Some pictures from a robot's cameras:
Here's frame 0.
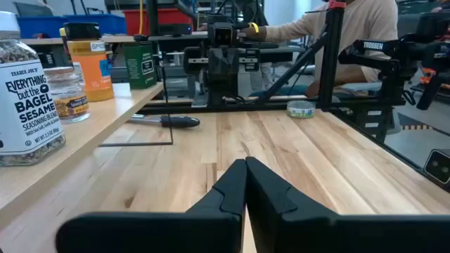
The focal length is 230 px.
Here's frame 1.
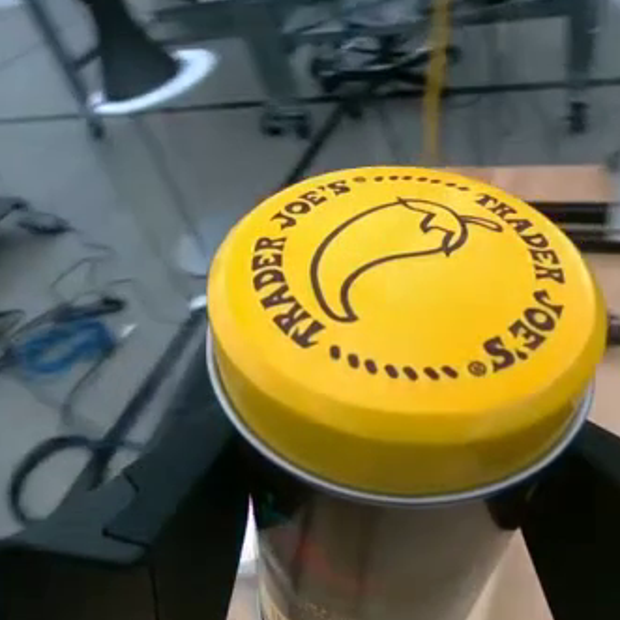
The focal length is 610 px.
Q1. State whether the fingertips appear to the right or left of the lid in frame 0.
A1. Right.

